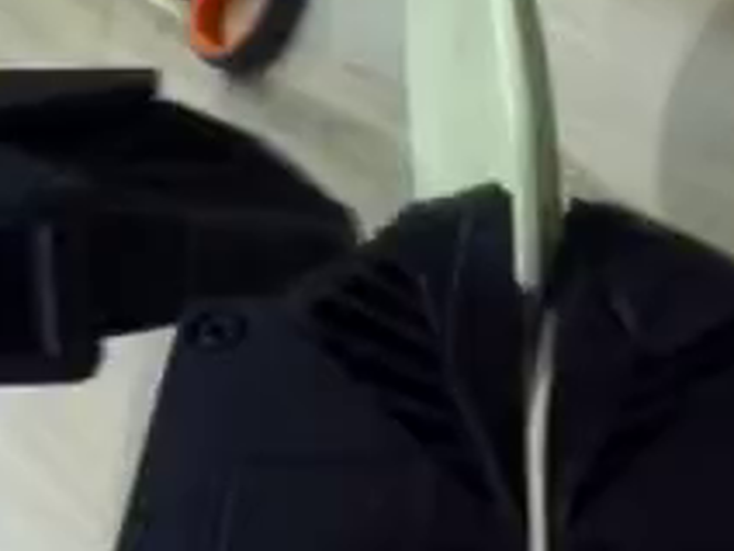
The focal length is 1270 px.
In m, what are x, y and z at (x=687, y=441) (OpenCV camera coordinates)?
(0.035, 0.018, 0.137)

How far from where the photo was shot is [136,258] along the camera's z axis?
244 millimetres

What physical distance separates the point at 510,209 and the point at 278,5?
299mm

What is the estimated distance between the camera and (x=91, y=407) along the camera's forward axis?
51.3 centimetres

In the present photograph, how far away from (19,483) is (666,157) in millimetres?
305

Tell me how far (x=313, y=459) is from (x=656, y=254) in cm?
5.5

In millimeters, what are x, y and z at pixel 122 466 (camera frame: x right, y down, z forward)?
(-90, 70, 501)

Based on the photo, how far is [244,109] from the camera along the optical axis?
47.6 cm

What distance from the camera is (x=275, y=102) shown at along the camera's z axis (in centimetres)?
46.6

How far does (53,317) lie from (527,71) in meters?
0.102

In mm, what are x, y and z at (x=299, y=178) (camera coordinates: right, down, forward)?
(-14, -21, 281)

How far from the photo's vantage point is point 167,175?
27.2cm

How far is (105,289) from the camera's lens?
0.793 feet

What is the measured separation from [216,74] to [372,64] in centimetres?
7.6

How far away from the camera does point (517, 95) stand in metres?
0.180

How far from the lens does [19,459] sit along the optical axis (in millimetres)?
537

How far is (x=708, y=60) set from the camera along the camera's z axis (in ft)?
1.175
